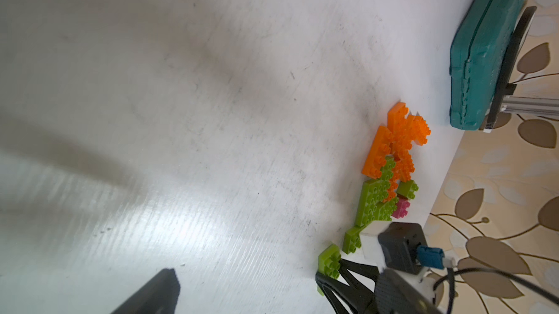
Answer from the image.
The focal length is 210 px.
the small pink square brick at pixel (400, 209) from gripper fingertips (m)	0.363
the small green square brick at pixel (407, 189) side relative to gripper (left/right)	right
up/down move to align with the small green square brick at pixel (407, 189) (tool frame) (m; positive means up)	-0.130
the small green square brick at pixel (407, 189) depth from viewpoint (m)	0.386
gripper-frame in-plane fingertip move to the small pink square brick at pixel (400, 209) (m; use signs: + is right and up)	(0.223, -0.157)
